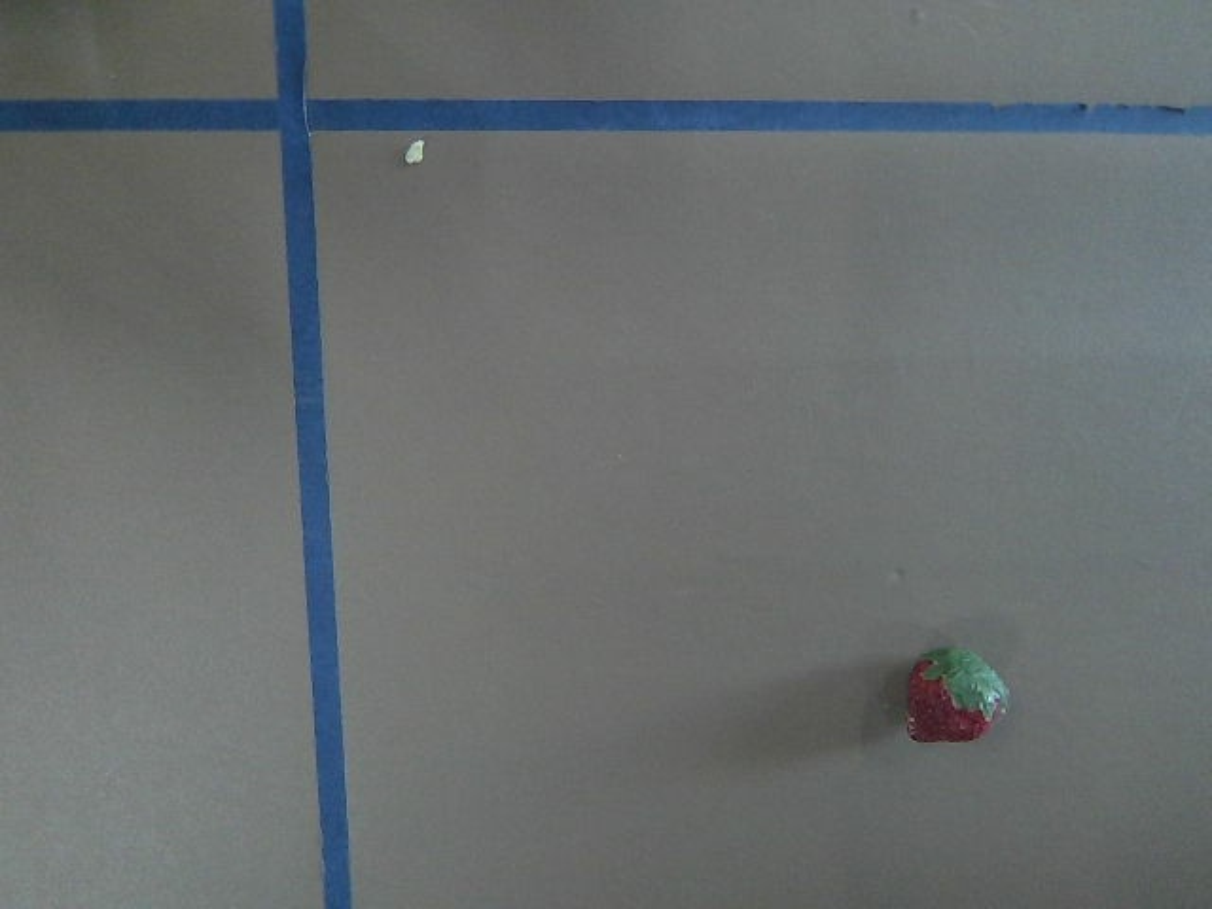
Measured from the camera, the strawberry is 298 mm away.
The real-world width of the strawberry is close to 32 mm.
